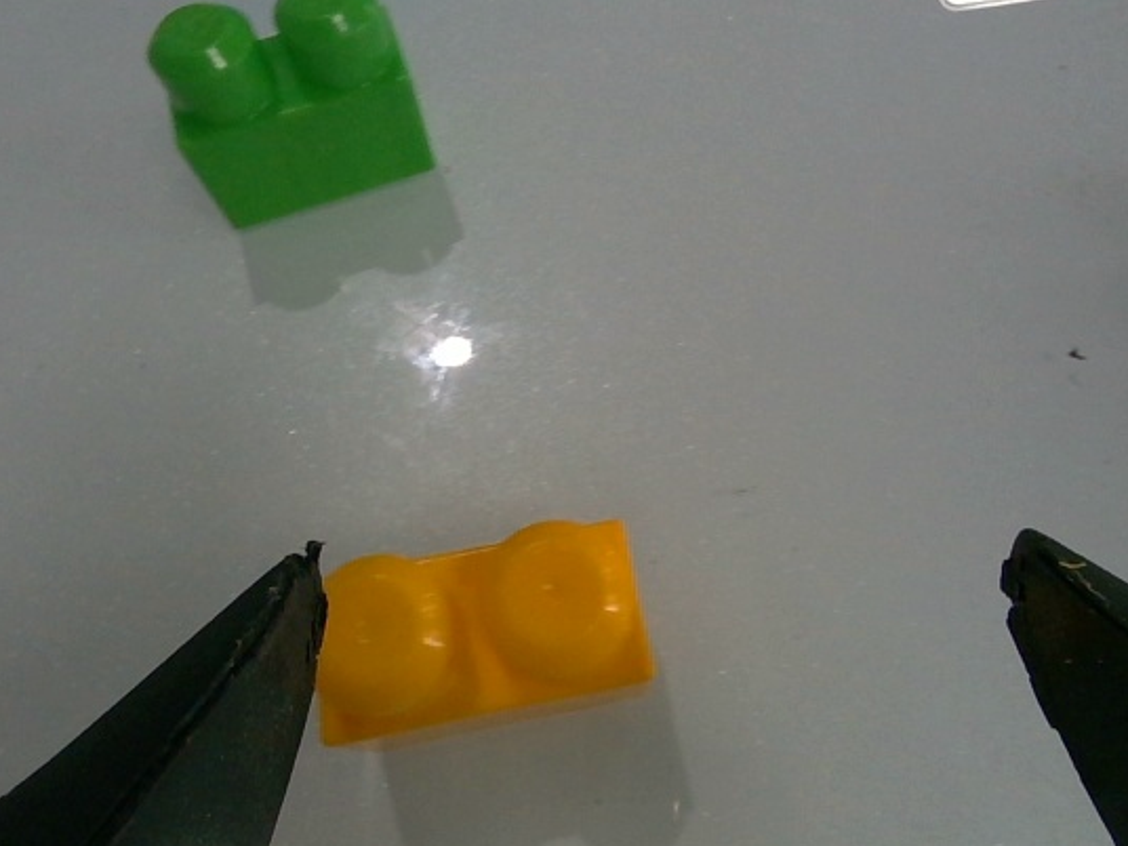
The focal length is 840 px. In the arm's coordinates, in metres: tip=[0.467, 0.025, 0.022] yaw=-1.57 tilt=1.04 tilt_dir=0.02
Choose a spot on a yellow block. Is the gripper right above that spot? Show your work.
Yellow block: at (485, 632)
Going straight down, the gripper lands at: (620, 627)
Gap right in the picture ≈ -0.024 m
Gap up in the picture ≈ 0.000 m
Picture right, in the arm's axes = (cos(yaw), sin(yaw)) = (cos(-1.57), sin(-1.57)) = (0.001, -1.000)
Picture up, in the arm's axes = (-sin(yaw), cos(yaw)) = (1.000, 0.001)
Move = gap right × picture right + gap up × picture up = -0.024 × (0.001, -1.000) + 0.000 × (1.000, 0.001) = (0.000, 0.024) m
New position = tip + move = (0.467, 0.025) + (0.000, 0.024) = (0.467, 0.049) m
Distance to move = √(0.000² + 0.024²) = 0.024 m
Lined up (within 0.02 m)? 0.024 ≥ 0.02, so no
